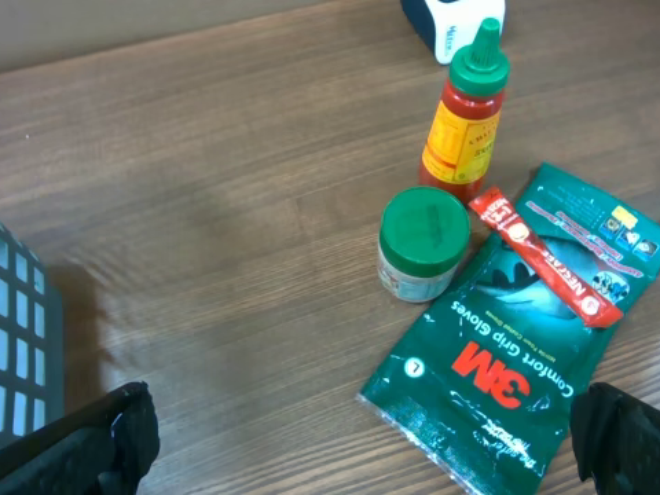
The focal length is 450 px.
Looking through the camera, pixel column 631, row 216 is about 38.7 cm away.
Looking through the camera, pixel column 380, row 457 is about 33.0 cm away.
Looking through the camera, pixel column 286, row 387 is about 36.0 cm away.
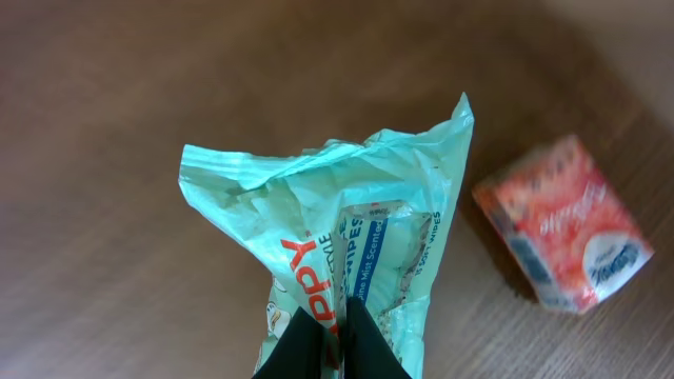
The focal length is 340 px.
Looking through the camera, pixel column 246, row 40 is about 17.7 cm away.
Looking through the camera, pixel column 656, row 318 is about 19.0 cm away.
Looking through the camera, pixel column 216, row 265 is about 15.6 cm away.
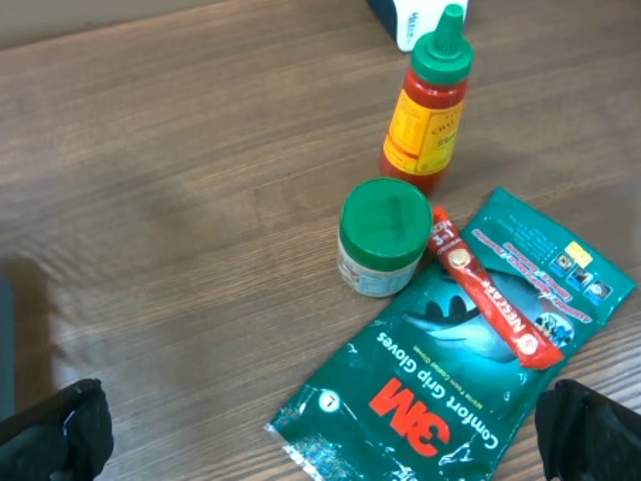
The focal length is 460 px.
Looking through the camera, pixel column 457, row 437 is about 32.0 cm away.
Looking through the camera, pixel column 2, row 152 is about 46.5 cm away.
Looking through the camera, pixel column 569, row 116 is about 47.2 cm away.
